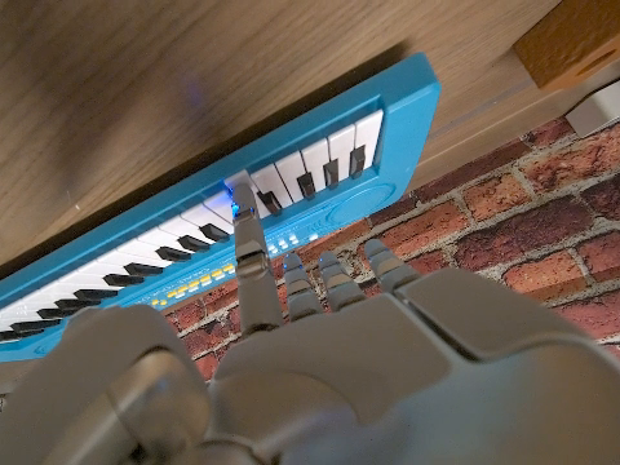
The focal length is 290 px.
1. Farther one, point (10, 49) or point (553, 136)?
point (553, 136)
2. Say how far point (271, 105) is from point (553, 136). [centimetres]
59.8
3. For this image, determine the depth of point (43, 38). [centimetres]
8.3
